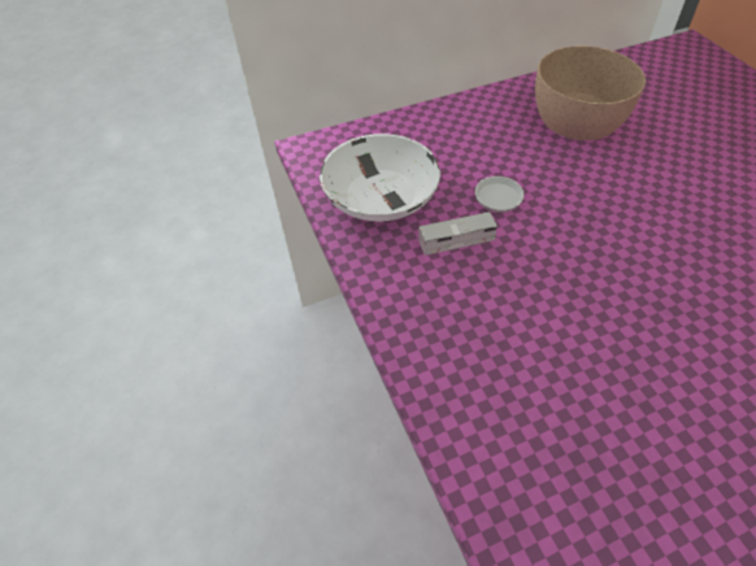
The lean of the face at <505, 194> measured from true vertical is 89 deg.
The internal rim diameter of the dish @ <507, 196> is 7.9 cm.
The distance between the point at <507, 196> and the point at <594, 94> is 36.9 cm.
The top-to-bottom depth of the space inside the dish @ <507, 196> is 1.1 cm.
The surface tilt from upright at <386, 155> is 46 deg.
